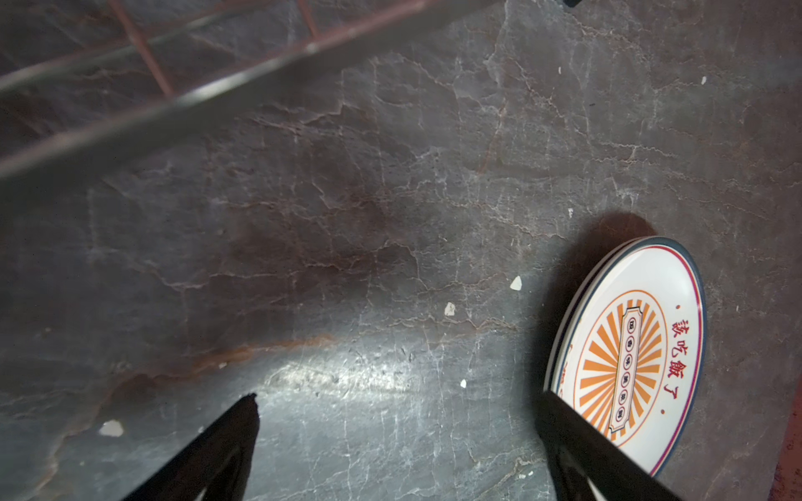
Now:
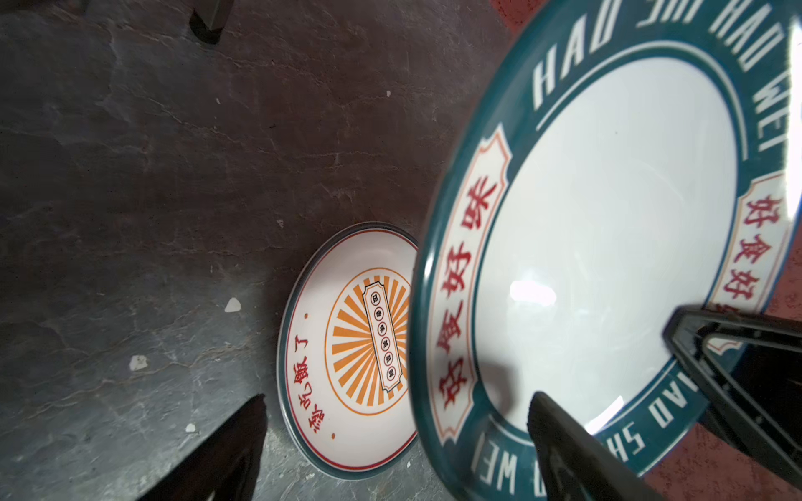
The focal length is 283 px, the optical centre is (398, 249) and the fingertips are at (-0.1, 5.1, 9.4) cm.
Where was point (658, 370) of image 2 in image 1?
out of view
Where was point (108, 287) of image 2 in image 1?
[450, 235]
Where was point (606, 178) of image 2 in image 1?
out of view
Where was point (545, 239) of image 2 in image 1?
out of view
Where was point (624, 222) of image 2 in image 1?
out of view
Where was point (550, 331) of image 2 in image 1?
out of view
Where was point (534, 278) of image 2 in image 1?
out of view
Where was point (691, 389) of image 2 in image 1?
out of view
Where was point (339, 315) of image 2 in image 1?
[598, 331]
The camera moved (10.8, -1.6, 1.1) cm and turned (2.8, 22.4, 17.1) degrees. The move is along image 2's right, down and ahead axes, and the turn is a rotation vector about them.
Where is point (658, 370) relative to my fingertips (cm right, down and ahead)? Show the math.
Same point in image 1: out of view, so can't triangulate
Estimated depth ≈ 12.8 cm
Right of the camera ≈ 11.8 cm
Down from the camera ≈ 5.1 cm
Offset = (right, down, depth) - fingertips = (11.8, 5.1, 12.8) - (-0.1, 5.1, 9.4) = (11.9, 0.0, 3.4) cm
Would the fingertips close on that exact spot? no
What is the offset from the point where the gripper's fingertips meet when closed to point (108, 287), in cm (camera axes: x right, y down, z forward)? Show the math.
Same point in image 1: (450, 235)
Lens distortion: small
Without the rotation = (450, 235) rotated by (-2.8, -22.4, -17.1) degrees = (335, 251)
Shift in x = 335 - 108 = 227 px
Pixels from centre = 335 - 398 = -63 px
Depth = (focal length · move right - pixels from centre · move ahead) / shift = (283 · 10.8 - (-63) · 1.1) / 227 = (3056.4 - (-69.3)) / 227 = 3125.7 / 227 = 13.8 cm
Right of the camera = (x - centre x) · depth / focal length = (108 - 398) · 13.8 / 283 = -14.1 cm
Down from the camera = (y - centre y) · depth / focal length = (287 - 249) · 13.8 / 283 = 1.9 cm
Offset = (right, down, depth) - fingertips = (-14.1, 1.9, 13.8) - (-0.1, 5.1, 9.4) = (-14.0, -3.2, 4.4) cm
Would the fingertips close on that exact spot? no
